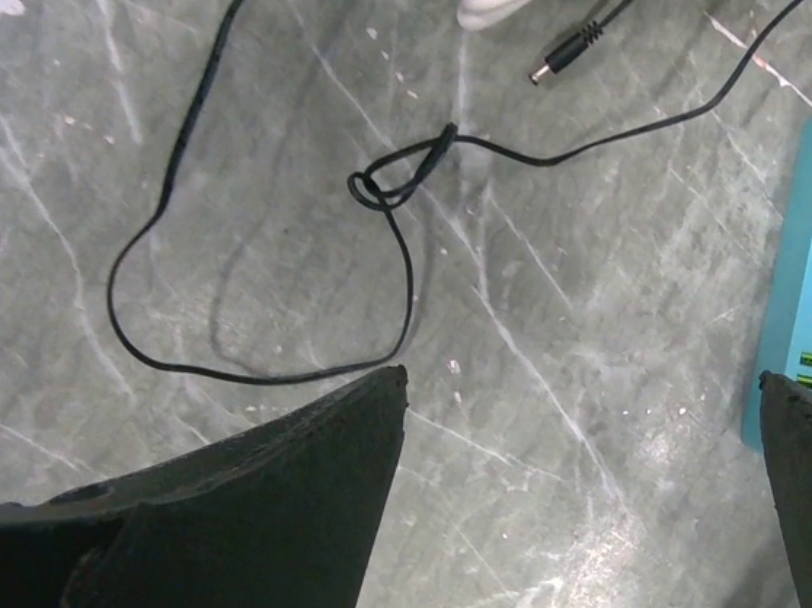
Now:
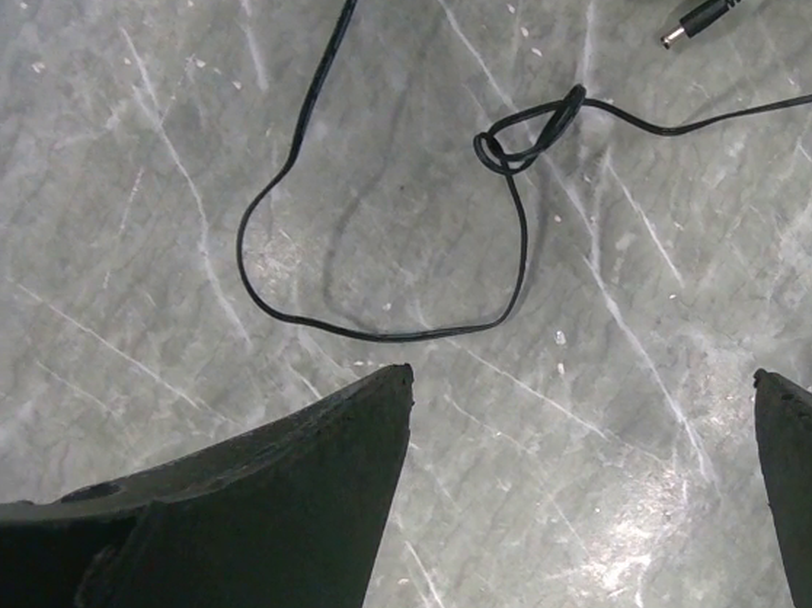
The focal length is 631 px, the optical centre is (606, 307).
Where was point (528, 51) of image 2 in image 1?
[405, 94]
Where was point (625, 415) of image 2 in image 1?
[524, 438]
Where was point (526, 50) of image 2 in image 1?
[402, 93]
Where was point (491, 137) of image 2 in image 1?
[366, 176]
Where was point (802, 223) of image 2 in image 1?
[680, 240]
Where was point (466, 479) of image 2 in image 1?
hidden
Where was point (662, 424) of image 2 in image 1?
[563, 443]
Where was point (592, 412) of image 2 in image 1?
[492, 438]
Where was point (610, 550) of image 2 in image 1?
[521, 576]
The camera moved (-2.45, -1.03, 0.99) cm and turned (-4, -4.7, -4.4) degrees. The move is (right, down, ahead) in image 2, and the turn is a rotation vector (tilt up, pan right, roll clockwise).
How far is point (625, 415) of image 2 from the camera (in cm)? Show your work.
In image 1: (524, 438)
Lens distortion: small
With the camera's turn undone = (524, 438) rotated by (4, 4.7, 4.4) degrees = (569, 387)
Parallax in x = 569 - 625 = -56 px
Pixels from centre = 569 - 606 = -37 px
Depth = (focal length · move right - pixels from centre · move ahead) / parallax = (631 · (-2.45) - (-37) · 0.99) / (-56) = (-1545.95 - (-36.63)) / (-56) = -1509.32 / (-56) = 27.0 cm
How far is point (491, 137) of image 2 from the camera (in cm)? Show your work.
In image 1: (366, 176)
Lens distortion: small
With the camera's turn undone = (366, 176) rotated by (4, 4.7, 4.4) degrees = (432, 117)
Parallax in x = 432 - 491 = -59 px
Pixels from centre = 432 - 606 = -174 px
Depth = (focal length · move right - pixels from centre · move ahead) / parallax = (631 · (-2.45) - (-174) · 0.99) / (-59) = (-1545.95 - (-172.26)) / (-59) = -1373.69 / (-59) = 23.3 cm
